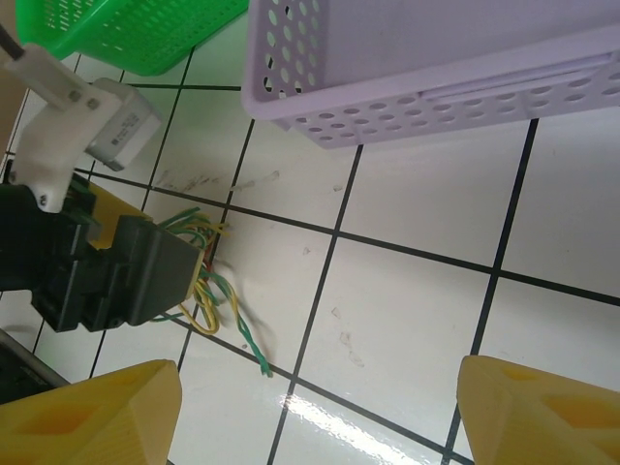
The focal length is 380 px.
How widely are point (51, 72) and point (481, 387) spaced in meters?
0.226

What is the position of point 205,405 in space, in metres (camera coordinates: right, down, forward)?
(-0.077, 0.125, 0.282)

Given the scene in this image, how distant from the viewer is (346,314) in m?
0.243

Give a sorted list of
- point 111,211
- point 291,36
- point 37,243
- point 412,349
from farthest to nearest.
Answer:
point 111,211 > point 291,36 > point 412,349 > point 37,243

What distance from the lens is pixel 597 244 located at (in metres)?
0.188

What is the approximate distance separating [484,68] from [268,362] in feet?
0.702

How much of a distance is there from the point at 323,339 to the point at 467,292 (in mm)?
94

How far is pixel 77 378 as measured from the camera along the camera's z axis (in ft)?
1.166

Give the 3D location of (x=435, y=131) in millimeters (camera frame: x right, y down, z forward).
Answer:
(76, -64, 232)

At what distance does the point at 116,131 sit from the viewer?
0.670ft

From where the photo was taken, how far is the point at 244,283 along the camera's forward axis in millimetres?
285

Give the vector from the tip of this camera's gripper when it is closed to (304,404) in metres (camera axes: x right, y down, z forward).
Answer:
(-0.005, 0.074, 0.152)

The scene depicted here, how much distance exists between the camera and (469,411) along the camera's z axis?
0.087 metres

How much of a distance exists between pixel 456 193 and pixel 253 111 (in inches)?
4.93

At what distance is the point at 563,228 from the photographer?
196 mm

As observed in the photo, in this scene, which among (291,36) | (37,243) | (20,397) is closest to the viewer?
(37,243)

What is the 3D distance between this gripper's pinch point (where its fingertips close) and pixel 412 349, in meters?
0.143

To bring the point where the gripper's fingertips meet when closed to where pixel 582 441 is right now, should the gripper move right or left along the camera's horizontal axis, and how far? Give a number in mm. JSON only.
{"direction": "right", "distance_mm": 39}

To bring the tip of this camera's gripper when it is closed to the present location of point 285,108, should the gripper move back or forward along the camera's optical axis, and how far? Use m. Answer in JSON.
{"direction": "forward", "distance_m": 0.098}

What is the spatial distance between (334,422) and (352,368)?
3.5cm

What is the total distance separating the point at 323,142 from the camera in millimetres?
257

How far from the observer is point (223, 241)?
0.302 meters

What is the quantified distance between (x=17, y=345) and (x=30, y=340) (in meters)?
0.020

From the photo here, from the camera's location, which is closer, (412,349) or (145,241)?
(145,241)

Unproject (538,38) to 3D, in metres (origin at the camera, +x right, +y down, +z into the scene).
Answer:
(0.131, -0.114, 0.218)

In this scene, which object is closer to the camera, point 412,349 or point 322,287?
point 412,349
